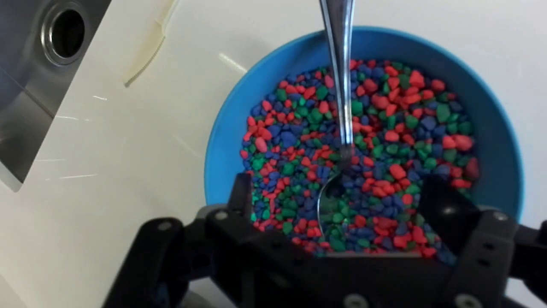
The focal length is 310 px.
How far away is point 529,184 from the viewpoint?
203 millimetres

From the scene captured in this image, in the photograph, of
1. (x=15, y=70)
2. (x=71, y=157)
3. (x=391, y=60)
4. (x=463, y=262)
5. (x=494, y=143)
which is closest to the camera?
(x=463, y=262)

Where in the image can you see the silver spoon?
(344,119)

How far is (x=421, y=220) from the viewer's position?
0.190 m

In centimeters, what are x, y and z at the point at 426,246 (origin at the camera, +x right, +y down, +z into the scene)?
(9.0, 5.5, 18.8)

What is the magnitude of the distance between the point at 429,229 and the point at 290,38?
17.4 cm

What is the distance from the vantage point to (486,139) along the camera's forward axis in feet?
0.546

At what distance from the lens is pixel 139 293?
79mm

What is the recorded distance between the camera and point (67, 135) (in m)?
0.337

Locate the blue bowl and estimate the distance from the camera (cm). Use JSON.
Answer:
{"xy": [228, 141], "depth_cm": 21.3}

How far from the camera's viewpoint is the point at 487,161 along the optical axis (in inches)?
6.66

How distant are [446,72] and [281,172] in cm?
12.0

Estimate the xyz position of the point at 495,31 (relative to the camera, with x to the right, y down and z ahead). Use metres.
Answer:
(0.146, -0.082, 0.208)

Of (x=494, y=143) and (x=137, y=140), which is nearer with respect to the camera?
(x=494, y=143)

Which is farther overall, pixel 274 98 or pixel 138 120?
pixel 138 120

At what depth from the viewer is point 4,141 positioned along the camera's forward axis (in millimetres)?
597

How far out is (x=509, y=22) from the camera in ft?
0.676

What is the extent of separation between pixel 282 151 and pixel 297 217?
0.049 m

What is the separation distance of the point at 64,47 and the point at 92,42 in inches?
14.03
